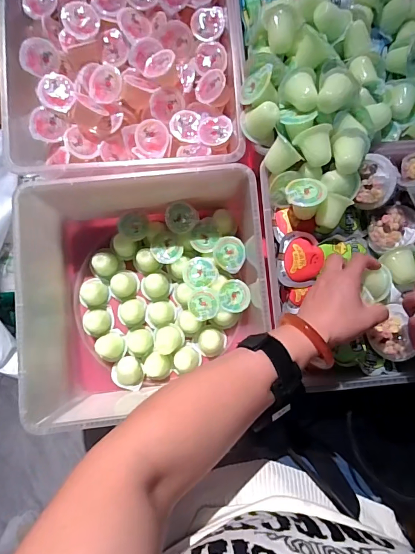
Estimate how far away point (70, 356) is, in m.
0.450
